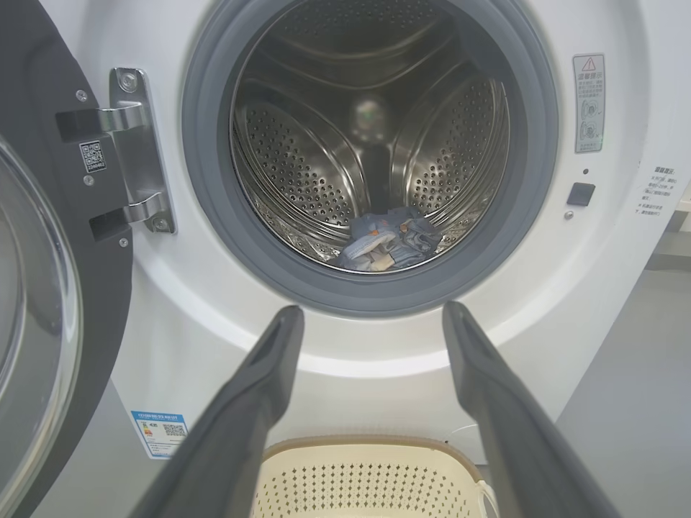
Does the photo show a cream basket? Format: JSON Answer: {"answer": true}
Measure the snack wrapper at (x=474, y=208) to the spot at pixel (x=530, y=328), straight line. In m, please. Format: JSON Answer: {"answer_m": null}
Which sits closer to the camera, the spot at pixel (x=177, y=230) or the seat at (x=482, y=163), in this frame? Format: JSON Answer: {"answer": null}
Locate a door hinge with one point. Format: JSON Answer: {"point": [135, 152]}
